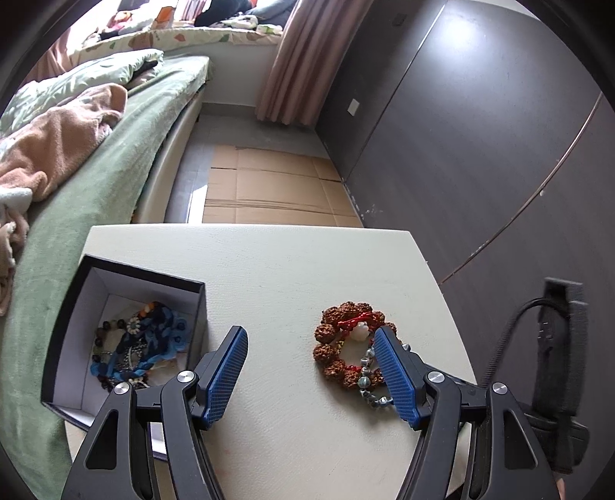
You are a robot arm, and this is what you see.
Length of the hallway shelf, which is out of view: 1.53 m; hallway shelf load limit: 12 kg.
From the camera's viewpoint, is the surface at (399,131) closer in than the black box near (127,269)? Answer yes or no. No
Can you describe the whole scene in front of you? My two grippers, black with blue pads, are over a white tabletop that holds an open box of beaded jewelry and some beaded bracelets lying loose. A bed with a green cover and a pinkish-brown blanket is on the left, and a dark wall is on the right. Flattened cardboard lies on the floor beyond the table, near a pink curtain.
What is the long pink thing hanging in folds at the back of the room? A curtain
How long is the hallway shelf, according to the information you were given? The hallway shelf is 1.53 m long.
